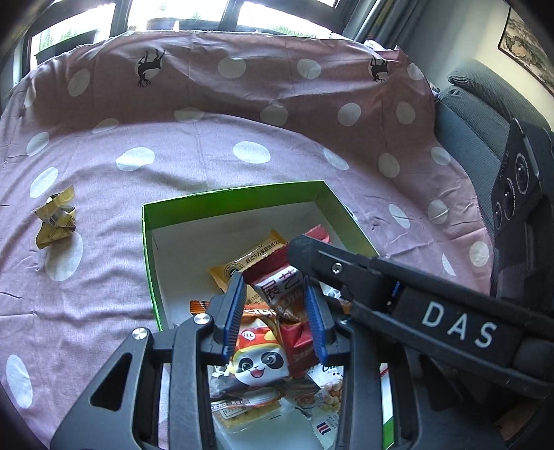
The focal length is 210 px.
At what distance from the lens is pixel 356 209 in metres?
0.35

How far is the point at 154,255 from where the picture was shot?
0.19 metres

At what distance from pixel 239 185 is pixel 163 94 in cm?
30.8

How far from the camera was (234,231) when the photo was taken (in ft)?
0.77

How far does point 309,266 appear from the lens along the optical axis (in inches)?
3.78

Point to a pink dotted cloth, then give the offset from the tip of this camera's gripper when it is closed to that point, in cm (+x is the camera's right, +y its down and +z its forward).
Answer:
[172, 166], offset (-15.6, -12.4, 14.9)

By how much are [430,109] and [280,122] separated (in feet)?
1.60

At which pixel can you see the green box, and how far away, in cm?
[235,193], 19.7 cm

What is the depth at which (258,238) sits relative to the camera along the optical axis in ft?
0.80

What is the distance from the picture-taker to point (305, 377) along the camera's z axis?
10.8 cm

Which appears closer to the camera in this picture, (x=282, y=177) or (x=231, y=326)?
(x=231, y=326)

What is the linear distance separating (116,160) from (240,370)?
0.34 m

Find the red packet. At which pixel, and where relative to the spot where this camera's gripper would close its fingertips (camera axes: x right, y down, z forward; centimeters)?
[280, 289], offset (0.2, 0.0, -1.7)

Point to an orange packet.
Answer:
[252,252]

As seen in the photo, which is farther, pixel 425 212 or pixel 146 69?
pixel 425 212

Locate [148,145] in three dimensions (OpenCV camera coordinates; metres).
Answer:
(-0.223, -0.138, 0.297)

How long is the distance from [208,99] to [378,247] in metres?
0.45

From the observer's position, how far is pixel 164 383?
0.12 m

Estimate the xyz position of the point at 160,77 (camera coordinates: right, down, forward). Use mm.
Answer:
(-258, -327, 324)

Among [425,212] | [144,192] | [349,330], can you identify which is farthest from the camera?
[425,212]

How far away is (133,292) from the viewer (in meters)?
0.17
